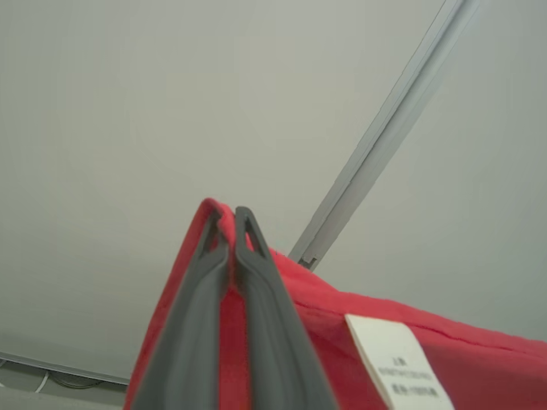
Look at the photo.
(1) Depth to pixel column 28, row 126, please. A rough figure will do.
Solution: 35 cm
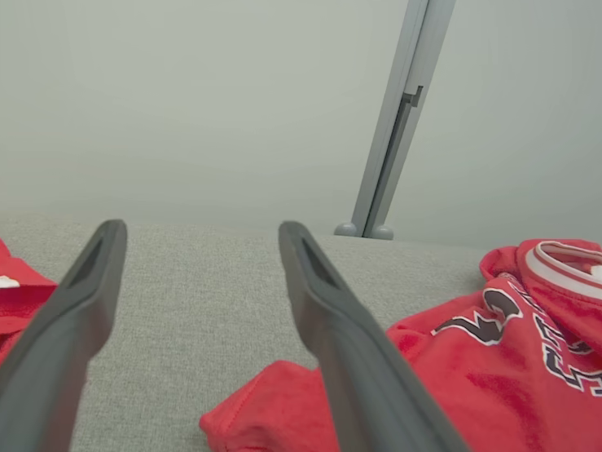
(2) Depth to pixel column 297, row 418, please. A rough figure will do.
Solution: 21 cm
